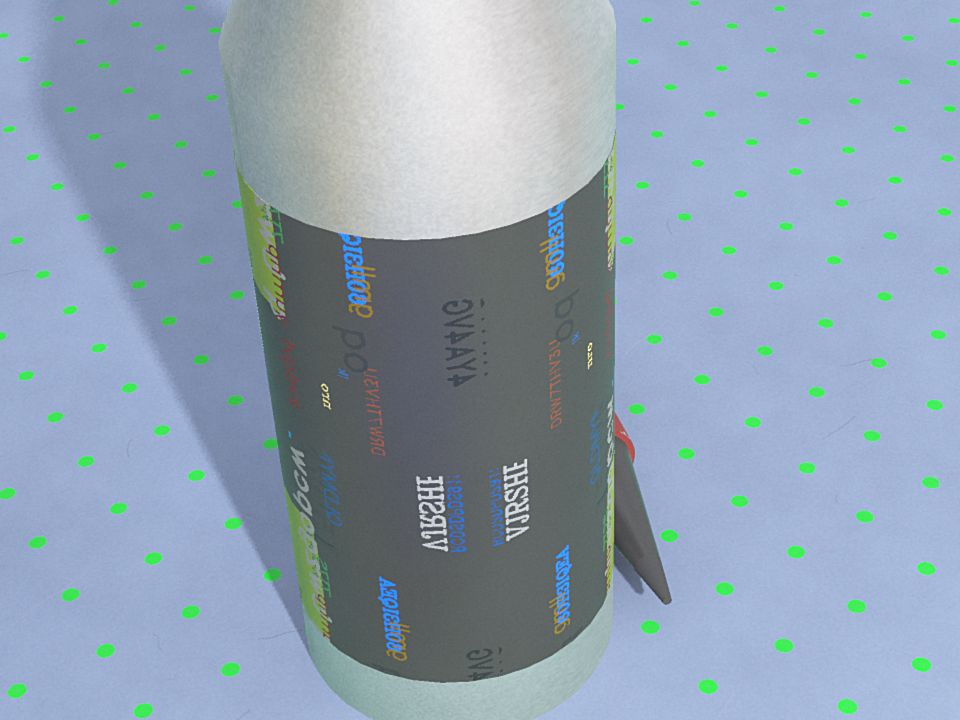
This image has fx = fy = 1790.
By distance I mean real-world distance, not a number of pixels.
Euclidean distance point [884, 685] to point [118, 686]:
147 mm
Euclidean distance point [274, 462] to point [479, 457]:
115 mm
Euclidean distance point [31, 388] to point [143, 388]:
27 mm
which farther point [399, 591] or point [31, 388]:
point [31, 388]
point [274, 462] camera distance:
398 mm
deeper object, point [143, 388] vs point [884, 685]:
point [143, 388]
